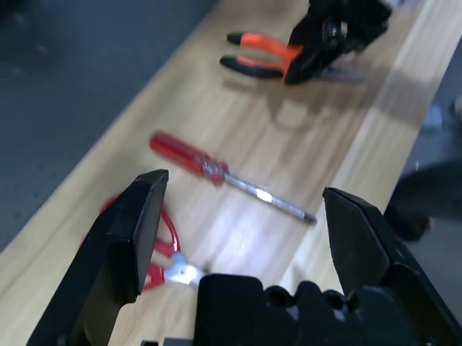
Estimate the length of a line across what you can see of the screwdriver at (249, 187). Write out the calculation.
Physical size ~ 18.3 cm
Endpoints: (151, 138), (315, 221)
Size in pixels = sqrt((315 - 151)**2 + (221 - 138)**2) = 184 px
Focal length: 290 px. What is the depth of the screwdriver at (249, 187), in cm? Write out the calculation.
Depth = focal length * physical size / size in pixels = 290 * 18.3 / 184 = 28.8 cm
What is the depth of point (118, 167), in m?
0.31
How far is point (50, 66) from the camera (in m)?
0.23
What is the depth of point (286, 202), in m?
0.27
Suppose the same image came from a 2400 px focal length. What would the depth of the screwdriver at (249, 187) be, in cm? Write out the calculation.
Depth = focal length * physical size / size in pixels = 2400 * 18.3 / 184 = 238.7 cm
